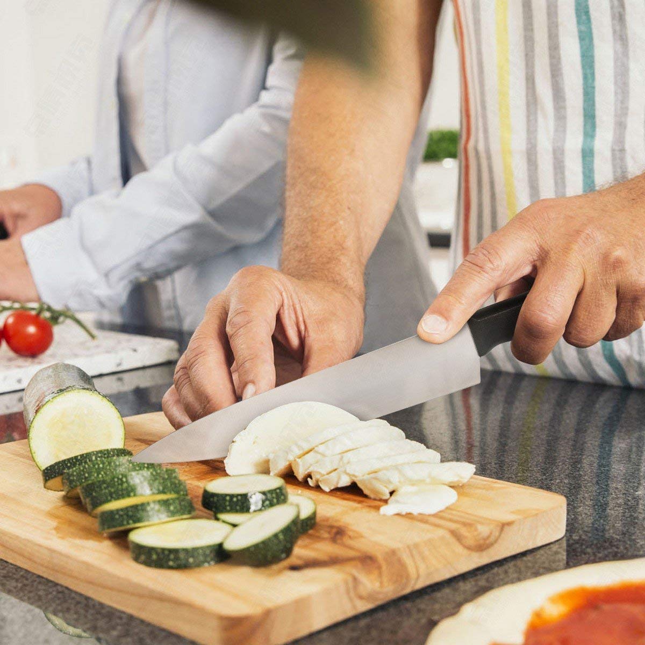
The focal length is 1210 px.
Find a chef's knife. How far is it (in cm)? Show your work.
Pixel: (358, 384)
Edges: (133, 458), (513, 329)
Apparent size = √((513 - 133)² + (458 - 329)²) = 401 px
Actual size ≈ 23.7 cm
Depth = focal length · actual size / apparent size = 1210 · 23.7 / 401 = 71.5 cm
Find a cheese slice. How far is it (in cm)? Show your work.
Pixel: (279, 433)
Edges: (223, 461), (338, 407)
Apparent size = √((338 - 223)² + (461 - 407)²) = 127 px
Actual size ≈ 7.0 cm
Depth = focal length · actual size / apparent size = 1210 · 7.0 / 127 = 66.7 cm
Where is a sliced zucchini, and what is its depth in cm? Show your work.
Pixel: (131, 489)
Edges: (80, 497), (181, 481)
Apparent size = √((181 - 80)² + (497 - 481)²) = 102 px
Actual size ≈ 4.9 cm
Depth = focal length · actual size / apparent size = 1210 · 4.9 / 102 = 58.1 cm
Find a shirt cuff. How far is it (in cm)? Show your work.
Pixel: (63, 269)
Edges: (35, 229), (93, 310)
Apparent size = √((93 - 35)² + (310 - 229)²) = 100 px
Actual size ≈ 10.3 cm
Depth = focal length · actual size / apparent size = 1210 · 10.3 / 100 = 124.6 cm
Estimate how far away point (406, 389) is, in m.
0.720
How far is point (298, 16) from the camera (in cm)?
32.1
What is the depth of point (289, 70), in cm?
123.1
